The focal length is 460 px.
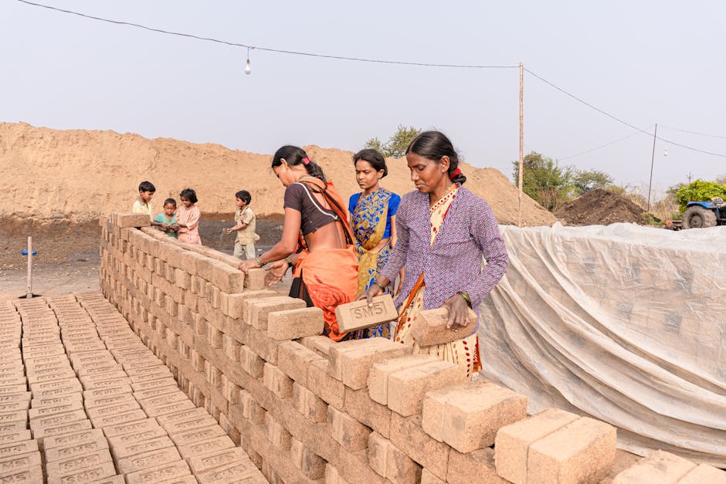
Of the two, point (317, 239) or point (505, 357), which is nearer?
point (317, 239)

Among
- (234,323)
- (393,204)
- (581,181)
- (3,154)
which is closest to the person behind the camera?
(234,323)

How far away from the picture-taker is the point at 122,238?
21.4 ft

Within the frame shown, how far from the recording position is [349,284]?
10.3 ft

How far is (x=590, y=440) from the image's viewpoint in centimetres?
130

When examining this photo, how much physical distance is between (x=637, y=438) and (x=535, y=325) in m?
1.18

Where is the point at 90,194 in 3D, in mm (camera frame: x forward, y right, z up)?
(18469, -10873, 1912)

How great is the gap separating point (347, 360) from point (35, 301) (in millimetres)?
6991

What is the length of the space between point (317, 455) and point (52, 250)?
1448 cm

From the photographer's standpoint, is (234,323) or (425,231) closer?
(425,231)

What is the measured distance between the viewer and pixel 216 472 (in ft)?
9.45

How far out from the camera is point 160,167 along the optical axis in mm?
20984

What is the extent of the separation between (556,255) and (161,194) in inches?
742

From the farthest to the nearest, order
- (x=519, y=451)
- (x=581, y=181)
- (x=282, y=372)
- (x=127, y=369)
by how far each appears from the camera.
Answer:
(x=581, y=181)
(x=127, y=369)
(x=282, y=372)
(x=519, y=451)

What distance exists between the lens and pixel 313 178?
3086mm

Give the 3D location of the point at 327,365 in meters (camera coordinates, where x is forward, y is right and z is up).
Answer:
(2.28, -0.17, -0.61)

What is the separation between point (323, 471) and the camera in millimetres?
2396

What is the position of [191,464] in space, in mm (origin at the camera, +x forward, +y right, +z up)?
(2902, -1074, -1396)

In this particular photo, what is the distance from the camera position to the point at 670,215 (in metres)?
24.9

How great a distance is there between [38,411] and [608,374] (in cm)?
454

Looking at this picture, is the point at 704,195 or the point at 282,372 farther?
the point at 704,195

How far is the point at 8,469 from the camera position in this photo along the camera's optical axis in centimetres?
269

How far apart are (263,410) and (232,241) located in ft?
46.2
